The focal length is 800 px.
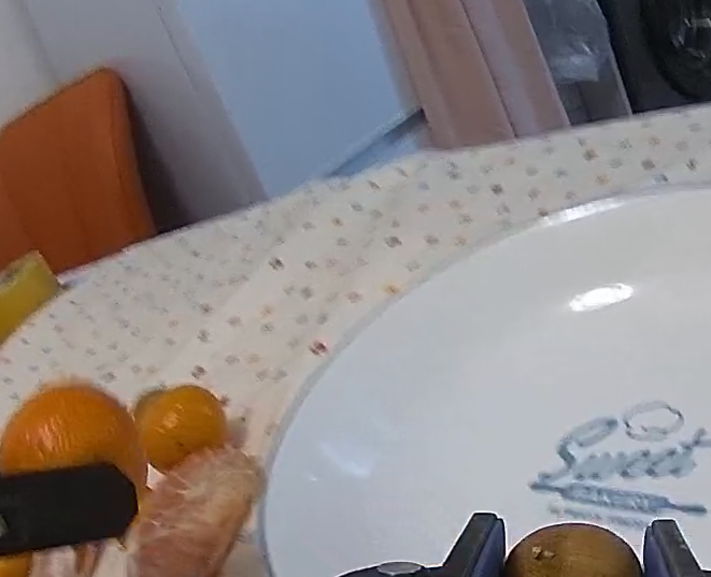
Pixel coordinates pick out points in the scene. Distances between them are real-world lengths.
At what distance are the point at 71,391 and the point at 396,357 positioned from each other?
0.123 meters

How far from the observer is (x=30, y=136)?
133.1 cm

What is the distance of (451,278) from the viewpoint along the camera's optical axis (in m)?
0.300

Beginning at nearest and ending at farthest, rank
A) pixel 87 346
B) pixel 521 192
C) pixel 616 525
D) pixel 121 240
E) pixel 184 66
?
pixel 616 525, pixel 521 192, pixel 87 346, pixel 184 66, pixel 121 240

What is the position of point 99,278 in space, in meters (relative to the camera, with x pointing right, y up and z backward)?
(-0.224, 0.011, -0.674)

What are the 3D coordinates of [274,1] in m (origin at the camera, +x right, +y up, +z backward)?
(-0.135, 0.414, -1.124)

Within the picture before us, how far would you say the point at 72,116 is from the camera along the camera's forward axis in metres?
1.256

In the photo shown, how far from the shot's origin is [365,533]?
0.756ft

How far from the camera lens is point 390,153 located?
4.191ft

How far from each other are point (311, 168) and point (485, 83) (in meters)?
0.333

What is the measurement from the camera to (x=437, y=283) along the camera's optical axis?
0.300 m

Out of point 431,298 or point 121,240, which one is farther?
point 121,240

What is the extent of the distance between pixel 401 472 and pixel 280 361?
0.143m

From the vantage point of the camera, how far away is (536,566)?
0.395 feet

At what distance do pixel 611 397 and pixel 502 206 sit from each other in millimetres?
200

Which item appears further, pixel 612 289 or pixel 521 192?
pixel 521 192

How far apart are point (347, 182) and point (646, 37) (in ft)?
4.320

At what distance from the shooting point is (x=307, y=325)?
1.352 feet

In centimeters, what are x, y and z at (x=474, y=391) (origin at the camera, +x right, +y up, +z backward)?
(4.1, -3.6, -27.7)

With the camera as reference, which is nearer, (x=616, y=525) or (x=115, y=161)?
(x=616, y=525)

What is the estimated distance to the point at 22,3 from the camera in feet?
4.566

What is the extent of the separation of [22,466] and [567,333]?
0.613ft

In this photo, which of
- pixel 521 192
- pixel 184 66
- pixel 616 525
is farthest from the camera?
pixel 184 66
